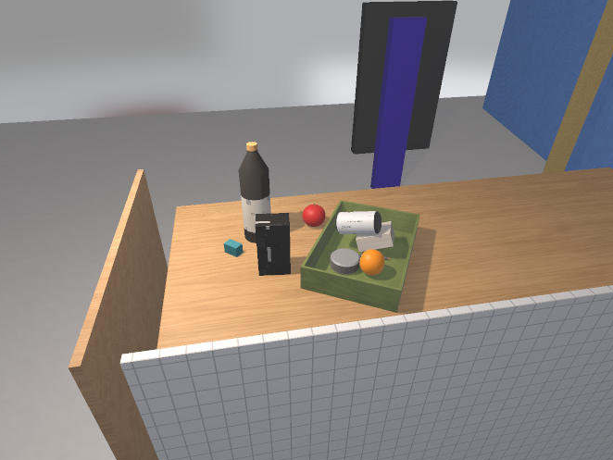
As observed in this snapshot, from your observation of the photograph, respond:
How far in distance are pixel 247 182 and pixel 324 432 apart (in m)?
0.679

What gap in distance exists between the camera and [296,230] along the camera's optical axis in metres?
1.311

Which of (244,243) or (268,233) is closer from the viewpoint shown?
(268,233)

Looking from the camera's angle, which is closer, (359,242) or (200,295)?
(200,295)

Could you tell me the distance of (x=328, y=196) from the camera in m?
1.504

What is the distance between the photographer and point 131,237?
42.92 inches

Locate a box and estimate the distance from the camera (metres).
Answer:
[377, 239], 1.148 metres

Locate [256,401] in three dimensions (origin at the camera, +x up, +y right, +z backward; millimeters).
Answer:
(-349, -101, -797)

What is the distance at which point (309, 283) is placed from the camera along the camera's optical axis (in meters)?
1.050

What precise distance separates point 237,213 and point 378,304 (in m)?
0.630

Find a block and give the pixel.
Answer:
[233,248]

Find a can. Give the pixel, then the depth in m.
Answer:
(358, 222), 1.136 m

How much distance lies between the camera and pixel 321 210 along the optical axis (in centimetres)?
129.6

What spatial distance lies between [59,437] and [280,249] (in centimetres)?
138.1

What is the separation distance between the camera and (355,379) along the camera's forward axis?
82.2 cm

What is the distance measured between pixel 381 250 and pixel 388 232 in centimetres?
9.6

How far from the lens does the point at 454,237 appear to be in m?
1.284

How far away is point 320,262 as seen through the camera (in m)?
1.163

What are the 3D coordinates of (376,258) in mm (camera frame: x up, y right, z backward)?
(-78, 189, -1074)

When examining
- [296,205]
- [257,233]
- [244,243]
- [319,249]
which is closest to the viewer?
[257,233]
